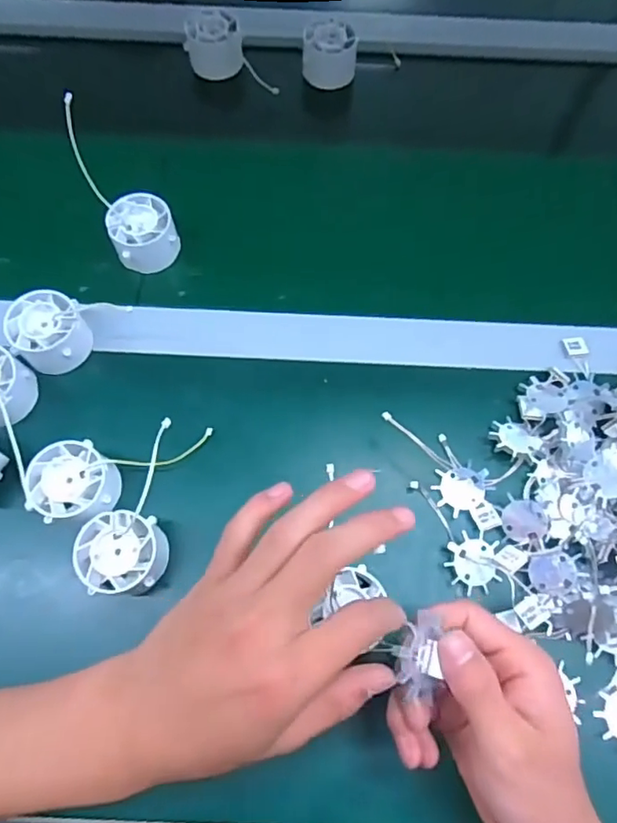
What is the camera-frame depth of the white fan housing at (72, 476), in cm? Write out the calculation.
Edge pixels: (24, 481), (122, 481)
Real size across the view ~ 6.4 cm
Size in pixels = 122 - 24 = 98 px
Focal length ~ 560 px
Depth = focal length * real size / size in pixels = 560 * 6.4 / 98 = 36.6 cm
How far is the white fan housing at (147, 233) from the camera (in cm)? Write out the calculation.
Edge pixels: (129, 194), (156, 273)
Real size across the view ~ 6.7 cm
Size in pixels = sqrt((156 - 129)**2 + (273 - 194)**2) = 83 px
Depth = focal length * real size / size in pixels = 560 * 6.7 / 83 = 45.2 cm
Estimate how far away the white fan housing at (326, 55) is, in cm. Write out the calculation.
Edge pixels: (330, 20), (329, 91)
Real size across the view ~ 6.6 cm
Size in pixels = sqrt((330 - 329)**2 + (91 - 20)**2) = 71 px
Depth = focal length * real size / size in pixels = 560 * 6.6 / 71 = 52.1 cm
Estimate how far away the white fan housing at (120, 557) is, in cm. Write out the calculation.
Edge pixels: (71, 554), (169, 553)
Real size across the view ~ 6.2 cm
Size in pixels = sqrt((169 - 71)**2 + (554 - 553)**2) = 98 px
Depth = focal length * real size / size in pixels = 560 * 6.2 / 98 = 35.4 cm
